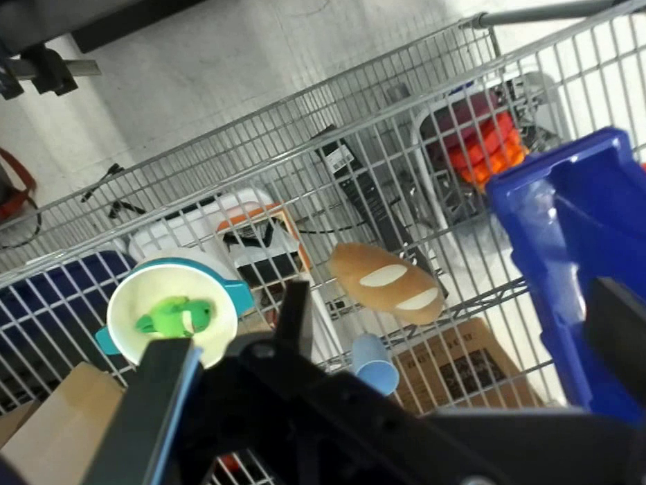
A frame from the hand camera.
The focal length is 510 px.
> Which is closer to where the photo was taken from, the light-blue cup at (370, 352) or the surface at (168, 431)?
the surface at (168, 431)
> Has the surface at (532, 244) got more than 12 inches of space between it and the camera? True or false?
true
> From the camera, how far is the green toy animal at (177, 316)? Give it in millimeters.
~538 millimeters
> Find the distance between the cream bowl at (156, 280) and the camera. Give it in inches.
~20.8 inches
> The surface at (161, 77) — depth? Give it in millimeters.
~1143 millimeters
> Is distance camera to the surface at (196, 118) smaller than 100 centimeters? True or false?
false
